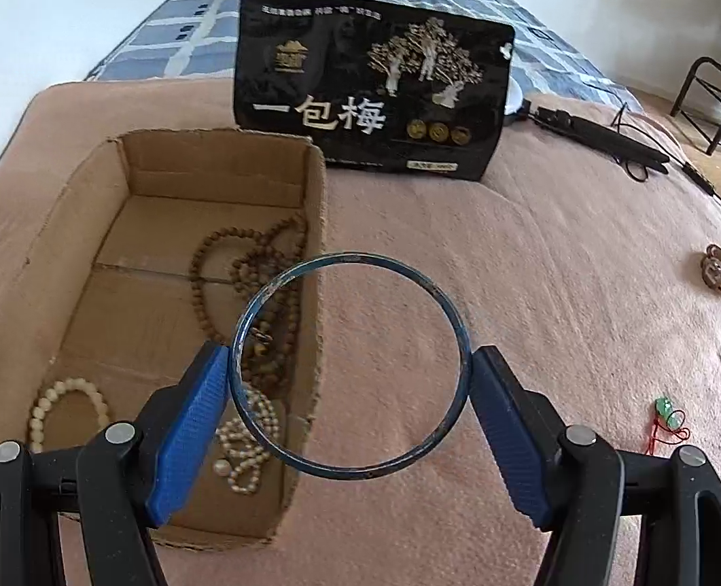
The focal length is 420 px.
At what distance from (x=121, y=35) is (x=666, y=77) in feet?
7.76

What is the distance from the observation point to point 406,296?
292mm

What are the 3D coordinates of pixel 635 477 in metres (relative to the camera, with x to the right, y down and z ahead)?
(0.057, 0.040, 0.067)

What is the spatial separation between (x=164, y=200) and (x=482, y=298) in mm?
259

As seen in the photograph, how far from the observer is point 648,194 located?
423 mm

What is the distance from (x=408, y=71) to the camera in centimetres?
31.2

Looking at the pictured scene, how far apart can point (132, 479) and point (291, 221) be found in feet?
0.84

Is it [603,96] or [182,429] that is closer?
[182,429]

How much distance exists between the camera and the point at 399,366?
25.8cm

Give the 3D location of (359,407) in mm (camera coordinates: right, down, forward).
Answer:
(0, 67, 240)

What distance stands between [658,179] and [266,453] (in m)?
0.56

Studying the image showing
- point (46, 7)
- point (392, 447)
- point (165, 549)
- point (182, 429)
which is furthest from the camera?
point (46, 7)

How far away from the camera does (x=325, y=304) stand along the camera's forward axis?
0.919 ft

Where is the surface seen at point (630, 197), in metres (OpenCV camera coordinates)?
(0.320, -0.102, 0.411)

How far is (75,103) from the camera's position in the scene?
1.216 ft

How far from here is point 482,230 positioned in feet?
1.12

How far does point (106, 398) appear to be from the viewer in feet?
0.69

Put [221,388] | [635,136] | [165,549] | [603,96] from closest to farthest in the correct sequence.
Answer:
[221,388]
[165,549]
[635,136]
[603,96]

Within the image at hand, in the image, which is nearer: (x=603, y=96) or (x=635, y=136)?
(x=635, y=136)

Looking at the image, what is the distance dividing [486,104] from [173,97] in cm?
33.8

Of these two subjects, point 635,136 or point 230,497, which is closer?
point 230,497

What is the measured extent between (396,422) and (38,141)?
445 mm

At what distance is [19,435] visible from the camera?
6.70 inches
